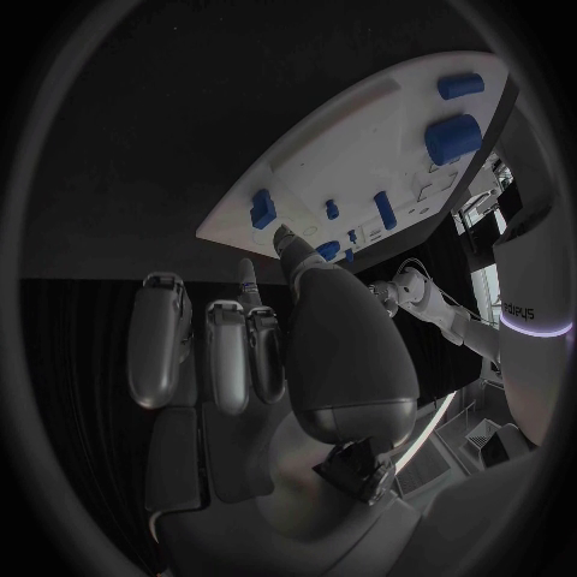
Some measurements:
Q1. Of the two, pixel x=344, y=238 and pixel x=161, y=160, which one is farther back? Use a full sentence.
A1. For pixel x=344, y=238 versus pixel x=161, y=160, the deeper object is pixel x=344, y=238.

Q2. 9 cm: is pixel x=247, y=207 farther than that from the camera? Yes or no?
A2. Yes

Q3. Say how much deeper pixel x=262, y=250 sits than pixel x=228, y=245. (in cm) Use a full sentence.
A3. Pixel x=262, y=250 sits deeper in the scene than pixel x=228, y=245, by 3.8 cm.

